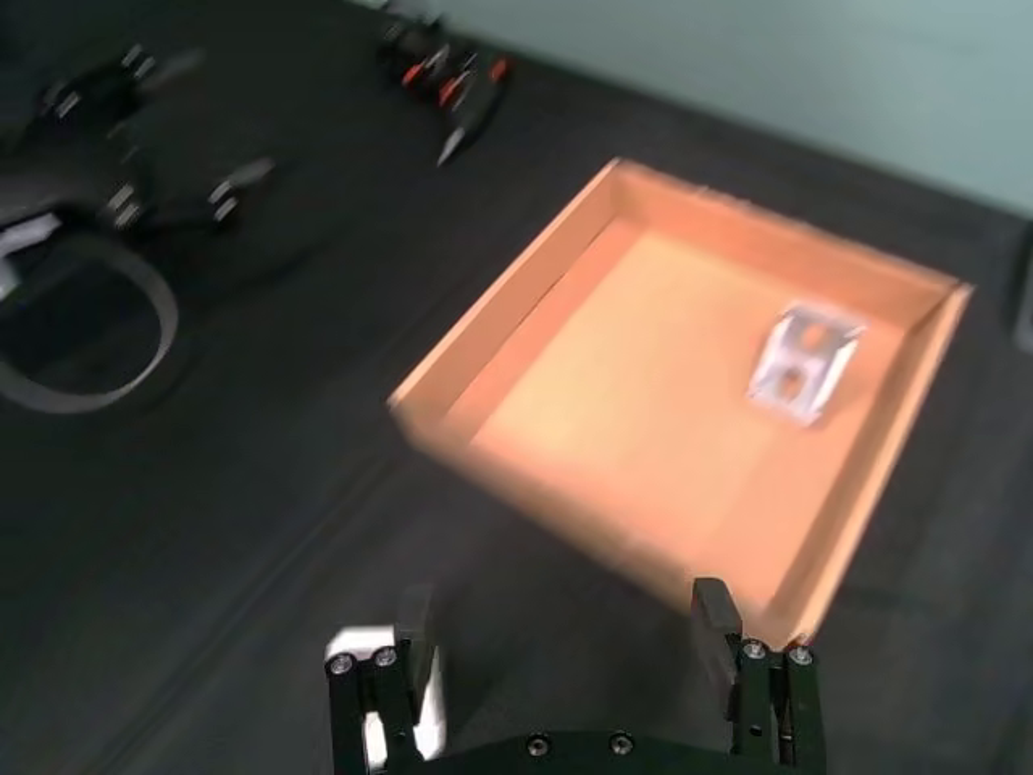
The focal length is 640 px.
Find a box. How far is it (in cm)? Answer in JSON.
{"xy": [583, 394], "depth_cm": 33.6}
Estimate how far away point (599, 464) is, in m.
0.312
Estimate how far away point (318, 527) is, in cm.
30.6
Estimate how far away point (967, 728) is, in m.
0.240
